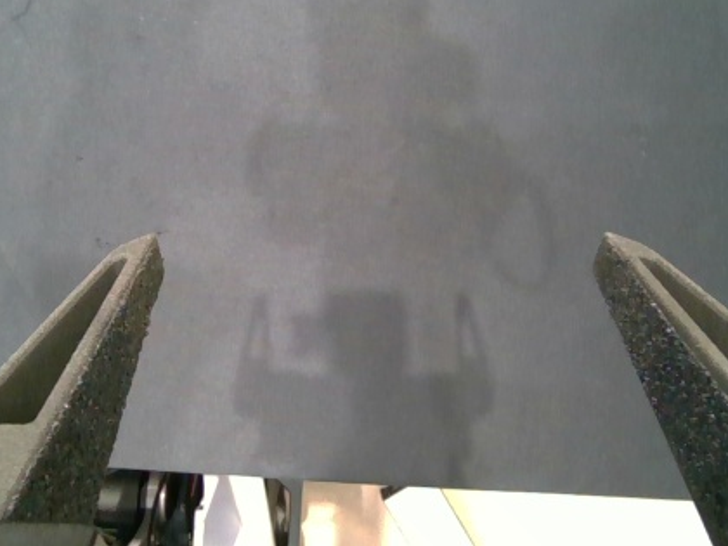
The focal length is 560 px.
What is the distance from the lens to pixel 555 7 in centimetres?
30.3

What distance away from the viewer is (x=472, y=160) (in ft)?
0.98

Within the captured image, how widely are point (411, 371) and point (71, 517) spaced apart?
0.23 meters

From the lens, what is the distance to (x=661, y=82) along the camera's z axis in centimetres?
30.6

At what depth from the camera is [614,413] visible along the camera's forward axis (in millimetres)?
304

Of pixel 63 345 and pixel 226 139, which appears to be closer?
pixel 63 345

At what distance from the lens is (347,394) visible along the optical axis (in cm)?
29.6

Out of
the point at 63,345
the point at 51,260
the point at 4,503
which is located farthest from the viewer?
the point at 51,260

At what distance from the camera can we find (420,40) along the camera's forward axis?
0.981 feet

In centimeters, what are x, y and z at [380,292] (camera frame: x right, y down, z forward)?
(0.8, 1.0, 29.7)

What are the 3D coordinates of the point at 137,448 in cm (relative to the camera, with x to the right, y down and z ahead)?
(-12.0, 9.3, 28.9)

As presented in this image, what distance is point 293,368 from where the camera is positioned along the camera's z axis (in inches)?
11.59

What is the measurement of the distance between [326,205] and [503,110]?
10.6 centimetres

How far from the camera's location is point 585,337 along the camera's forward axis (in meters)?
0.30

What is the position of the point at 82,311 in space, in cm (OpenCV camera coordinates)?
(-5.0, 0.7, 9.6)

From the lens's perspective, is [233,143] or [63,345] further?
[233,143]

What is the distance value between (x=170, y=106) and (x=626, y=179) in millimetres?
243

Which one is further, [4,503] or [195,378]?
[195,378]

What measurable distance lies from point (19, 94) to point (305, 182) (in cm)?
15.9

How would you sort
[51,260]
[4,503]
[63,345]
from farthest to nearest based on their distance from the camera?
[51,260] → [63,345] → [4,503]

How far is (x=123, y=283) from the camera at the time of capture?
0.10 meters

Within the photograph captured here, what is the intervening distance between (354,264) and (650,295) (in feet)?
0.66

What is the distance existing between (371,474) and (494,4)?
0.26 m
